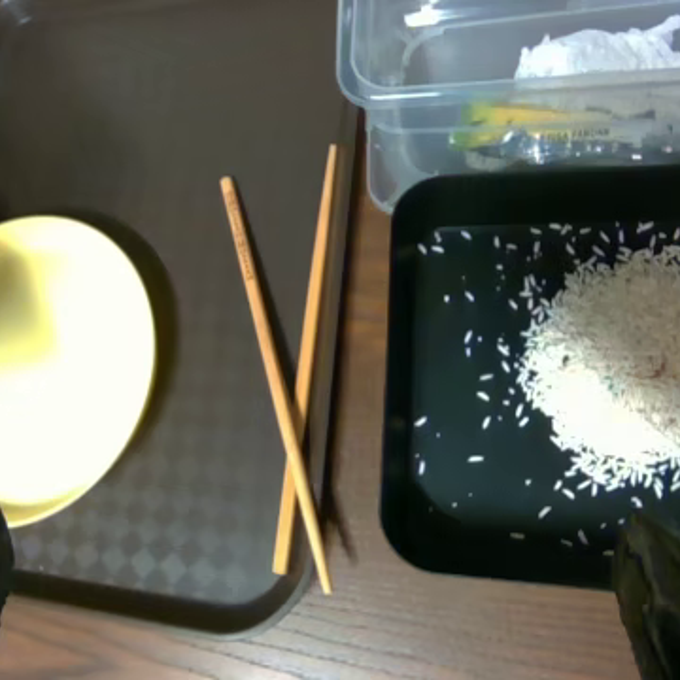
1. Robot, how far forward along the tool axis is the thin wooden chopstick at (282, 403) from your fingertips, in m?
0.209 m
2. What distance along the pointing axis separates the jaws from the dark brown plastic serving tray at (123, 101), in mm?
369 mm
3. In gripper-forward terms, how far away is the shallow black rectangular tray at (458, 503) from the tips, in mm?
167 mm
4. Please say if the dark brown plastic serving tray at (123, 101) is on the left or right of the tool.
Left
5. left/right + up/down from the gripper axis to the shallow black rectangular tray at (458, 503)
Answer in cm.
Right by 7.4 cm; down by 12.6 cm
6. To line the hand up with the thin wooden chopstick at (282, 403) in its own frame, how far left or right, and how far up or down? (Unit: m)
Left by 0.013 m; down by 0.095 m
